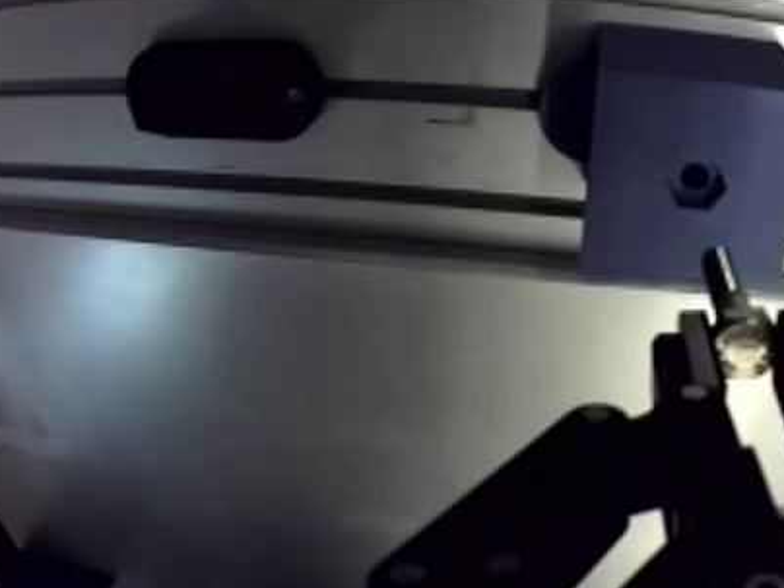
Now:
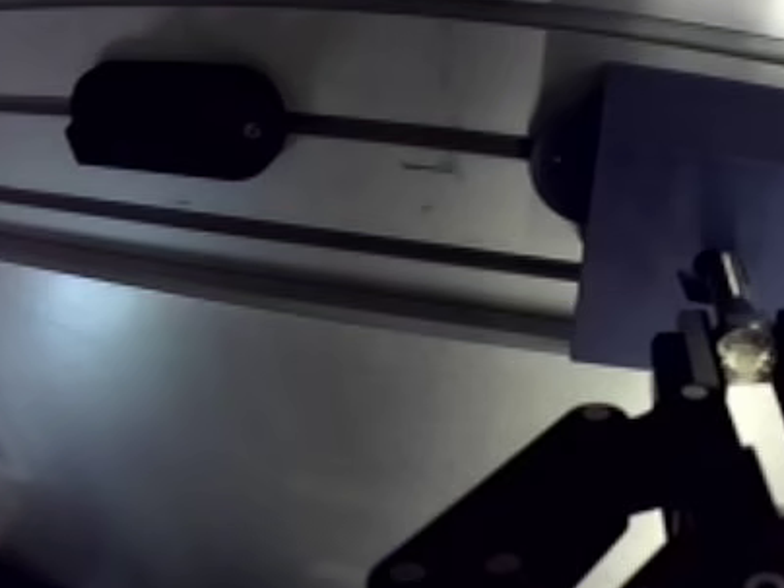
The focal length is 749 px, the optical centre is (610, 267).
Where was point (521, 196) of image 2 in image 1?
[531, 143]
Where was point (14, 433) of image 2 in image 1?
[55, 408]
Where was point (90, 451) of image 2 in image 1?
[130, 418]
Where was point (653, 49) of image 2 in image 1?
[640, 10]
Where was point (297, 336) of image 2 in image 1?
[334, 283]
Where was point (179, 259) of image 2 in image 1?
[223, 220]
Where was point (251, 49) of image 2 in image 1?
[292, 25]
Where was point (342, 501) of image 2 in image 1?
[373, 446]
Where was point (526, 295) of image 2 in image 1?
[539, 234]
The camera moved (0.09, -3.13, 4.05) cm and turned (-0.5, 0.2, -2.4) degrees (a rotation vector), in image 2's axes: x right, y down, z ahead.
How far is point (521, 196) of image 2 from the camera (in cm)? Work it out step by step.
Same point in image 1: (531, 143)
Lens distortion: small
With the camera's turn undone = (531, 143) rotated by (0.5, -0.2, 2.4) degrees = (534, 133)
Parallax in y = 133 - 196 = -63 px
Pixels from centre = 133 - 267 = -134 px
Depth = (focal length * move down - pixels from centre * move ahead) / parallax = (749 * (-3.13) - (-134) * 4.05) / (-63) = (-2344.37 - (-542.7)) / (-63) = -1801.67 / (-63) = 28.6 cm
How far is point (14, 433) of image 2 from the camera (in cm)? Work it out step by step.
Same point in image 1: (55, 408)
Lens distortion: too large to triangulate
Depth by eye ~ 36.3 cm
